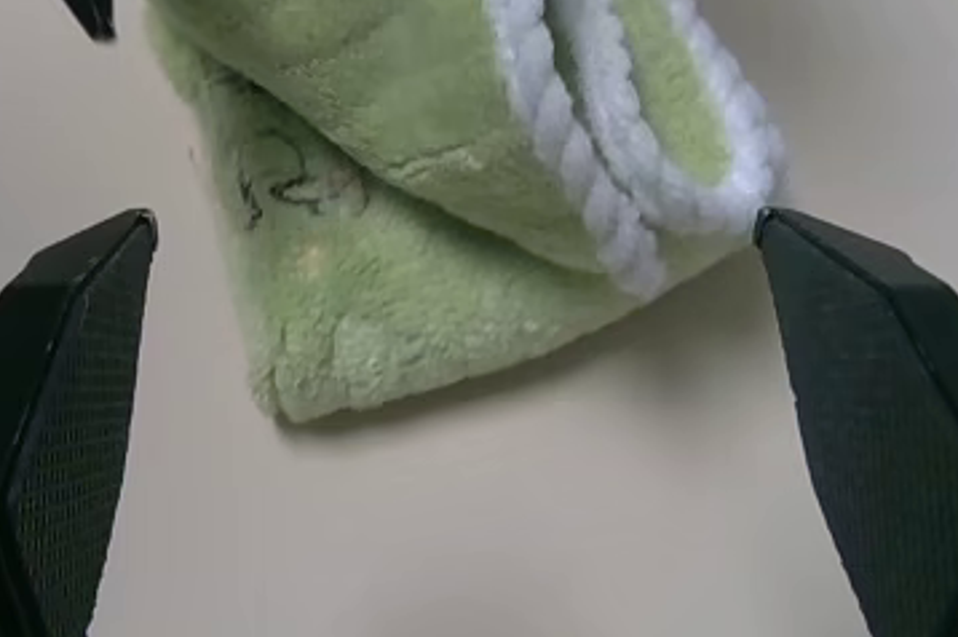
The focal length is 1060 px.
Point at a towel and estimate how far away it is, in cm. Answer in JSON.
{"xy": [611, 140], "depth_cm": 19.1}
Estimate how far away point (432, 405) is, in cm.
23.0
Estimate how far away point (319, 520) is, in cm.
22.3
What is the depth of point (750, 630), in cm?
20.0
